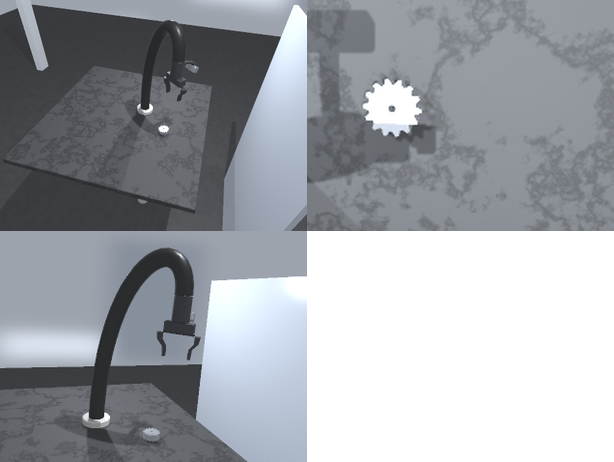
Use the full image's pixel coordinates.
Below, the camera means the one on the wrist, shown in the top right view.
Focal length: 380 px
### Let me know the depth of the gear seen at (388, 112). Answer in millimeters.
approx. 348 mm

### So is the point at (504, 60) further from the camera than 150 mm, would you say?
yes

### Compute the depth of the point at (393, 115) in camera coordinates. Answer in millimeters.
approx. 349 mm

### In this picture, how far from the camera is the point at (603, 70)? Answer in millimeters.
approx. 362 mm

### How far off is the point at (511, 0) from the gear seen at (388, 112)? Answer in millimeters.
approx. 146 mm

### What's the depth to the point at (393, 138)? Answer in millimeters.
approx. 372 mm

